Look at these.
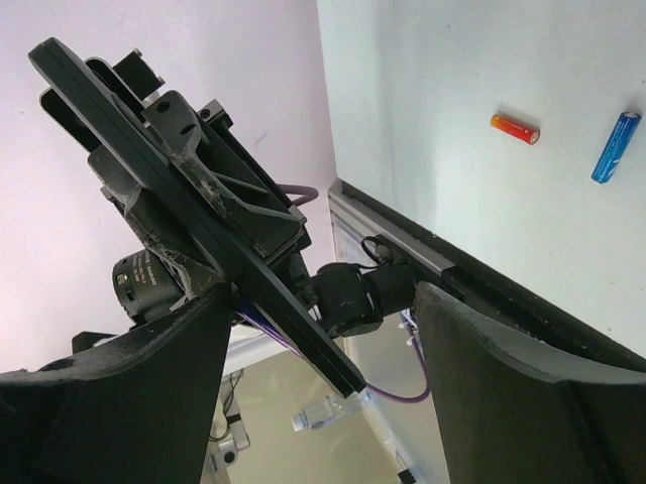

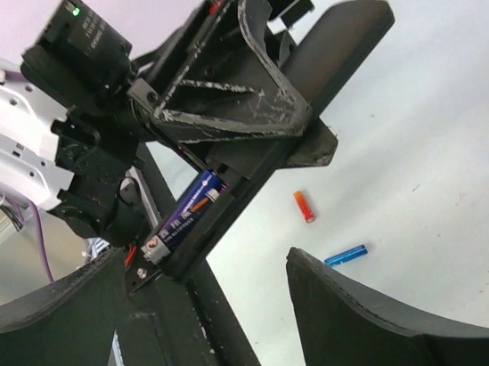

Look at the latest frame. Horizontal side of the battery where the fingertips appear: right
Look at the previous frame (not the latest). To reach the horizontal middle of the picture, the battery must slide left.
